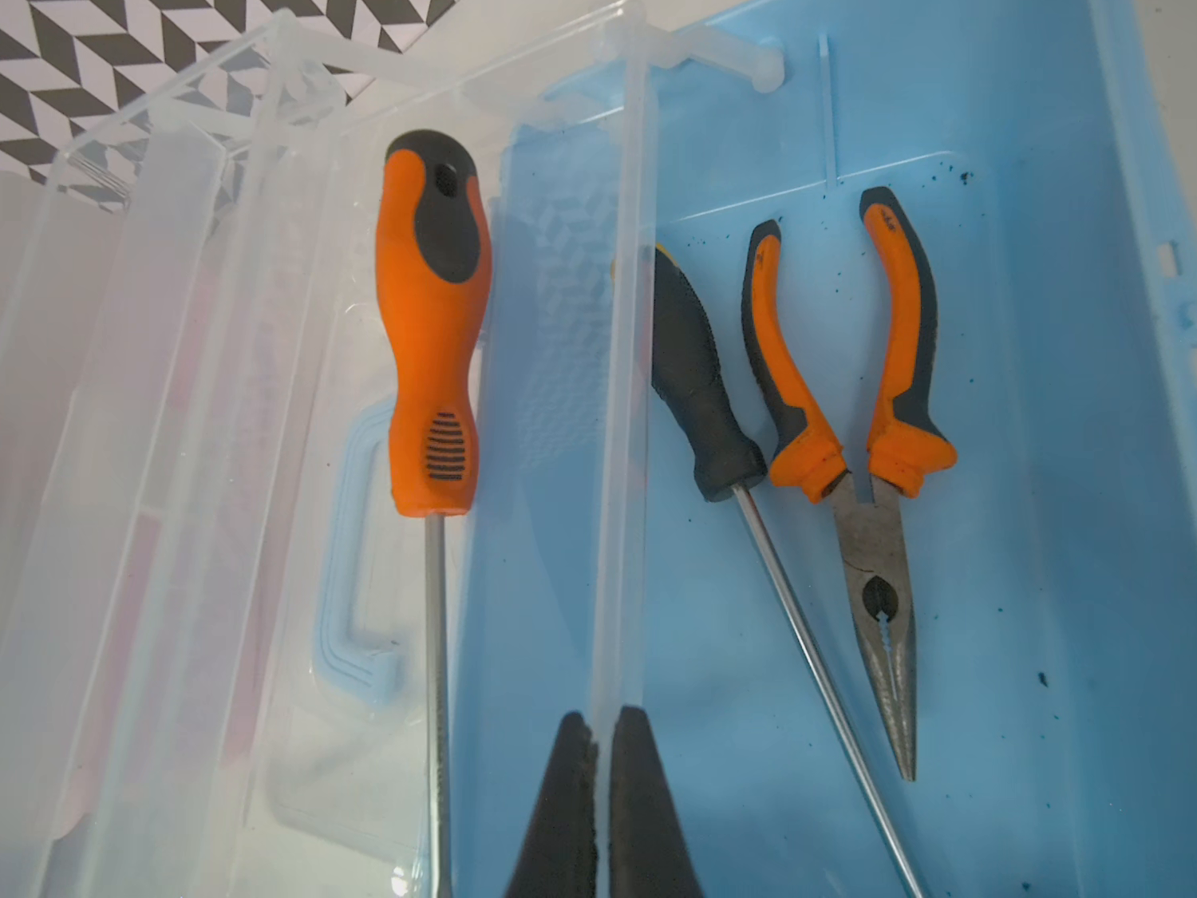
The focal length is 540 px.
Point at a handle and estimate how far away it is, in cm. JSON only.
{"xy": [433, 231], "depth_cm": 13.7}
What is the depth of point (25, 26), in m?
0.355
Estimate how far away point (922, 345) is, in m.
0.159
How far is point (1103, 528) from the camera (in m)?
0.126
